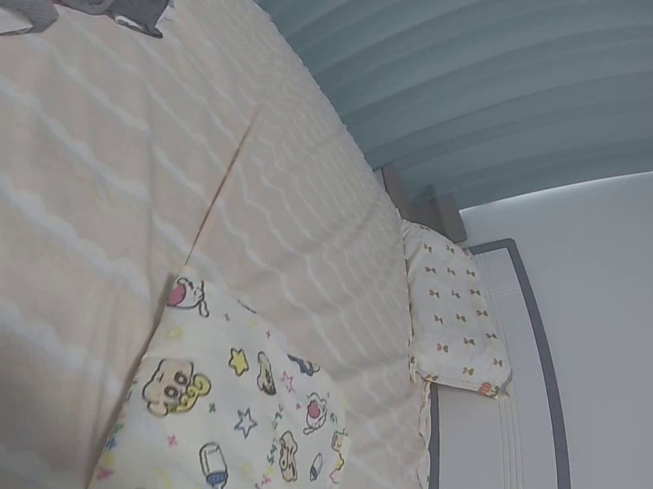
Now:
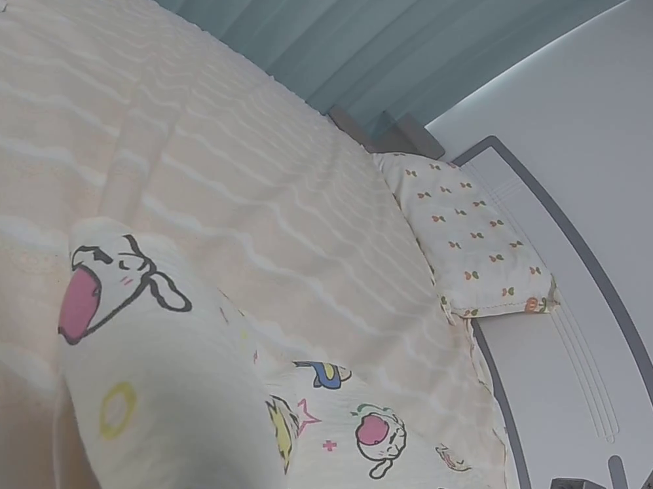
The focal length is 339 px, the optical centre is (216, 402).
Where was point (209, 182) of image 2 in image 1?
[273, 229]
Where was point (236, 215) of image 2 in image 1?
[282, 258]
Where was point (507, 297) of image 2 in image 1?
[466, 375]
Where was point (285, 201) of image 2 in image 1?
[315, 253]
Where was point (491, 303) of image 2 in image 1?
[451, 375]
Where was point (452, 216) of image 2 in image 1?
[446, 295]
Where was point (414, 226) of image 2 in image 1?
[412, 293]
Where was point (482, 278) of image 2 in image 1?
[450, 353]
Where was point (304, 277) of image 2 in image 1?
[310, 312]
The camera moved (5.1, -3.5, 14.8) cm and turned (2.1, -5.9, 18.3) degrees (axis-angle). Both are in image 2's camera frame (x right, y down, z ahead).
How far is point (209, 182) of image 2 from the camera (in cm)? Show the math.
In image 1: (273, 229)
Lens distortion: too large to triangulate
Estimated depth: about 27.1 cm
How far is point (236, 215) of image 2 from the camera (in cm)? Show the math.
In image 1: (282, 258)
Lens distortion: too large to triangulate
Estimated depth: about 27.4 cm
